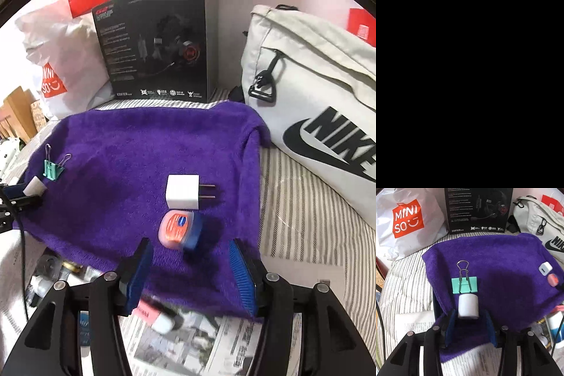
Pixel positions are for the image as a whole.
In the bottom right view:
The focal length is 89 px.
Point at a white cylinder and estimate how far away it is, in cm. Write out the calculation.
Pixel: (468, 307)
Endpoints: (468, 293), (468, 318)
Size in the image = 318 − 293 = 25 px
True size ≈ 3.5 cm
Depth = focal length × true size ÷ size in the image = 89 × 3.5 ÷ 25 = 12.5 cm
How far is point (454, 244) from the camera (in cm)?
18.4
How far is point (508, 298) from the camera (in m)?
0.146
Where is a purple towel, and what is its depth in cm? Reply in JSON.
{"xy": [500, 263], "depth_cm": 18.6}
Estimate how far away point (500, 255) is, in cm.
20.1
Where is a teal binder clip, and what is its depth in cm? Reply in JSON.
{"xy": [464, 284], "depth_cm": 14.5}
